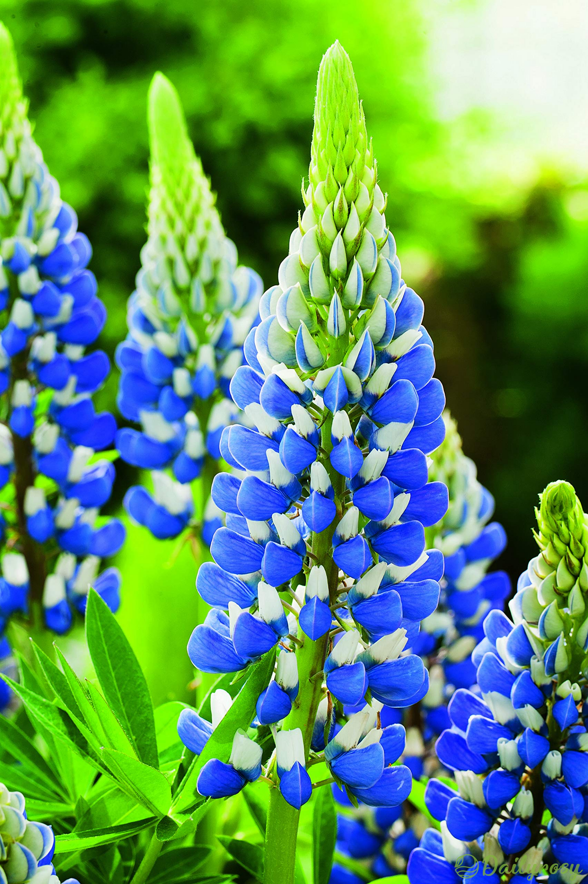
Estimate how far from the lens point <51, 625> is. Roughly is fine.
About 0.57m
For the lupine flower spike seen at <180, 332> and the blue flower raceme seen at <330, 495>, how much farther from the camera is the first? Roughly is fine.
About 0.21m
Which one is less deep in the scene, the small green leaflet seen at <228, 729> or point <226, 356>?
The small green leaflet seen at <228, 729>
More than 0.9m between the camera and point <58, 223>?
No
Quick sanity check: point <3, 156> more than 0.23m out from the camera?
Yes
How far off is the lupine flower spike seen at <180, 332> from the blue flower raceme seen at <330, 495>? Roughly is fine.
About 0.23m
